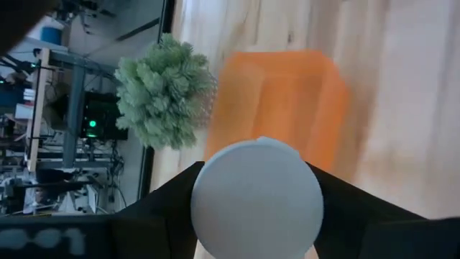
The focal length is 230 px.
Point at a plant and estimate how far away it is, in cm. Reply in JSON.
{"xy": [165, 79], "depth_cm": 25.7}
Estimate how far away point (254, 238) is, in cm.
7.6
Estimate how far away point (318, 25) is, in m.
0.255
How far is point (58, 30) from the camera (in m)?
3.361
